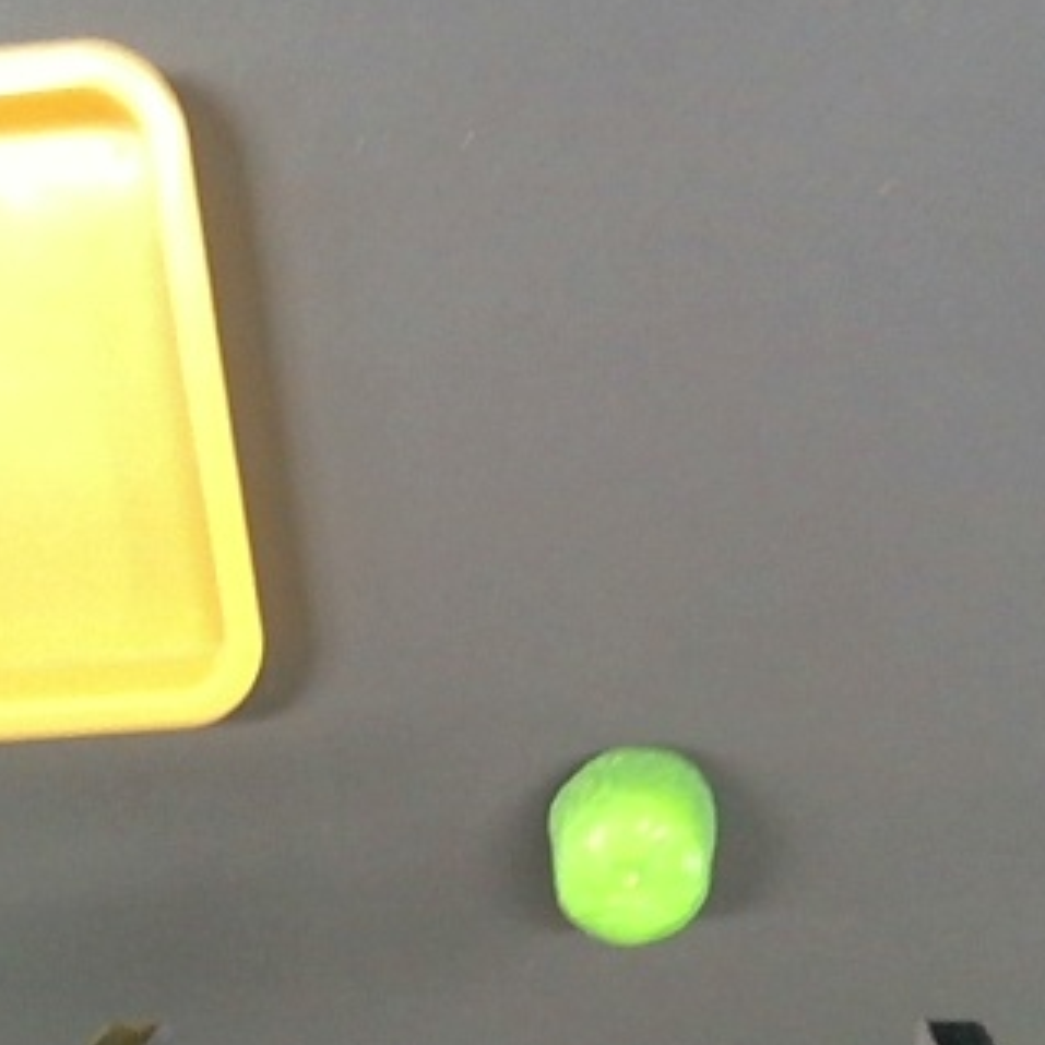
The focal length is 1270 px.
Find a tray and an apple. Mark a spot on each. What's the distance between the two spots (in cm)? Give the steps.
Tray: at (227, 532), depth ≈ 50.8 cm
Apple: at (630, 843), depth ≈ 49.5 cm
Gap across the image ≈ 20.2 cm
Depth gap = 50.8 - 49.5 = 1.3 cm
Distance = sqrt(gap across the image^2 + depth gap^2) = sqrt(20.2^2 + 1.3^2) = 20.2 cm
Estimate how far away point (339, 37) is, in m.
0.49
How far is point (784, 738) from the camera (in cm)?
55.4
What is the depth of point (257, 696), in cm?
55.4
